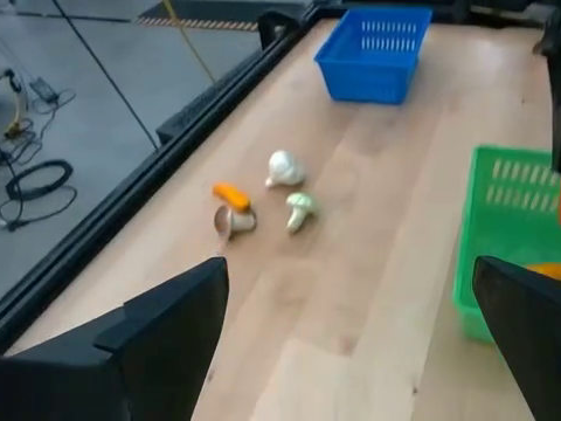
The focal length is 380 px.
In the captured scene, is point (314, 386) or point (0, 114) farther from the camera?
point (0, 114)

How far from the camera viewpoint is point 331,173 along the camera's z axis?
1.256 feet

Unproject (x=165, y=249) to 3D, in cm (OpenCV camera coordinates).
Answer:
(-10.4, 3.6, 35.5)

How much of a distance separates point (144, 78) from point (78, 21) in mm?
1642

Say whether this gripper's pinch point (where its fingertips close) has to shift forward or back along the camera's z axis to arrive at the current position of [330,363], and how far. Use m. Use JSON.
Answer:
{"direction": "forward", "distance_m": 0.147}

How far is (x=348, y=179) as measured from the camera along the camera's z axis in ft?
1.22

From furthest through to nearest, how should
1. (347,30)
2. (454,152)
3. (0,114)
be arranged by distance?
(0,114) > (347,30) > (454,152)

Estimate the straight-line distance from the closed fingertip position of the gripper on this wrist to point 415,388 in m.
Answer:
0.17

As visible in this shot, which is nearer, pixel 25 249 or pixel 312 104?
pixel 312 104

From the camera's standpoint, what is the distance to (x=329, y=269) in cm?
30.6

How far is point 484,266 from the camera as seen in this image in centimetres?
9.6

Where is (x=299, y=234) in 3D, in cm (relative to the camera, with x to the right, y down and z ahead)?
(1.8, 2.1, 33.8)

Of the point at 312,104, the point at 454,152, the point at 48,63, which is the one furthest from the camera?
the point at 48,63

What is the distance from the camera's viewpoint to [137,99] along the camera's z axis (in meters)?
2.44

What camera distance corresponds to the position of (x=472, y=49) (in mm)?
496

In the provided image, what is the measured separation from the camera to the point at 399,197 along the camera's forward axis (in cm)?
34.4

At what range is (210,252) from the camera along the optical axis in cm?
34.4

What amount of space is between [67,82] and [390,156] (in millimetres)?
3016

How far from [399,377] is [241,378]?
0.11 metres

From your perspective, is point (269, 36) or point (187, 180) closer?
point (187, 180)

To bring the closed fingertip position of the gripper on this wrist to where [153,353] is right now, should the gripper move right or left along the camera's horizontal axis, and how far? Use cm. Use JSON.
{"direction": "left", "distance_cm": 4.3}

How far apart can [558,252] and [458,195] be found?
91mm

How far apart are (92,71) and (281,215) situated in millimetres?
2999

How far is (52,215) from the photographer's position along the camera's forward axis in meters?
1.82

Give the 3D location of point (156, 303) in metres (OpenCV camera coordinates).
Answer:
(-0.025, 0.019, 0.080)

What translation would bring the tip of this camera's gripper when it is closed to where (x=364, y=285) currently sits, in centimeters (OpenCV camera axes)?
(4.5, 3.9, 18.2)

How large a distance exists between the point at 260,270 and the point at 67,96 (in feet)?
9.29
